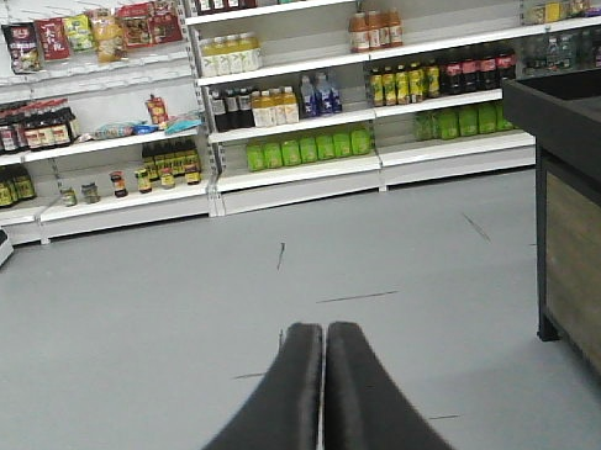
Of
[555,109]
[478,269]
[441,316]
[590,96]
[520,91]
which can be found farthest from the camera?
[478,269]

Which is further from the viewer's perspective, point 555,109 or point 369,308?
point 369,308

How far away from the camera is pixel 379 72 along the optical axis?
323.1 cm

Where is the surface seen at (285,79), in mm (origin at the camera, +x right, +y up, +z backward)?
(-82, 797, -3334)

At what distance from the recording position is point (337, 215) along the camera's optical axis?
302.6cm

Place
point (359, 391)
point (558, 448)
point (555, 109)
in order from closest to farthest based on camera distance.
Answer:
point (359, 391)
point (555, 109)
point (558, 448)

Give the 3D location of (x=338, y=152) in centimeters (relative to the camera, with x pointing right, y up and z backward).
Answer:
(21.1, 40.6, -338.7)

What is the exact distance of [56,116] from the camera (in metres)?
3.21

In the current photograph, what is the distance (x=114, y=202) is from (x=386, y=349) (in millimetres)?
2002

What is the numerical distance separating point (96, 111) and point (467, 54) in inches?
81.89

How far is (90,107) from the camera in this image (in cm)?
349.5

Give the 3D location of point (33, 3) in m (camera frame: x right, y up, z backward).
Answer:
(-1.402, 1.174, -3.288)

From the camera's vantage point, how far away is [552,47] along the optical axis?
3125 millimetres

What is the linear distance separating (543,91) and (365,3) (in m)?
1.92

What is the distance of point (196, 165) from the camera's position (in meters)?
3.44

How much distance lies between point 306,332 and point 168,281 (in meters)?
2.53

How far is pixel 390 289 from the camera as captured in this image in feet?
7.22

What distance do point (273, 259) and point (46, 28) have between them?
183.1 cm

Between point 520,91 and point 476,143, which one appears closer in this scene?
point 520,91

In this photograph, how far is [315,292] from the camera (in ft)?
7.42

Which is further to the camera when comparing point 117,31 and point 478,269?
point 117,31

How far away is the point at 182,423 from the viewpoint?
1.66 metres

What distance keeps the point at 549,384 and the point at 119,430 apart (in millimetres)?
1141
